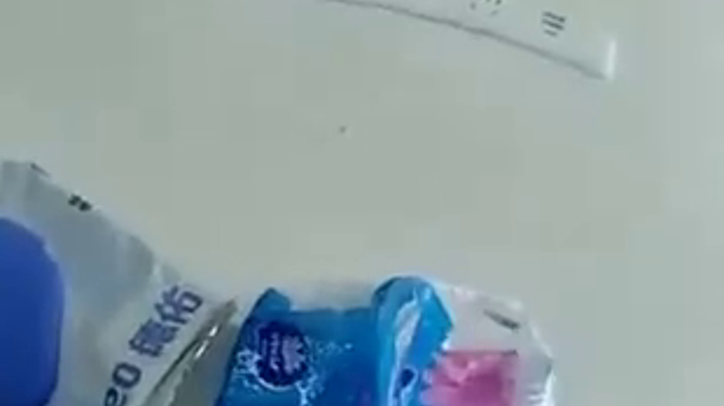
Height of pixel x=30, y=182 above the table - 1.6cm.
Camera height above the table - 15.8cm.
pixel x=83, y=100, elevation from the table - 0.0cm.
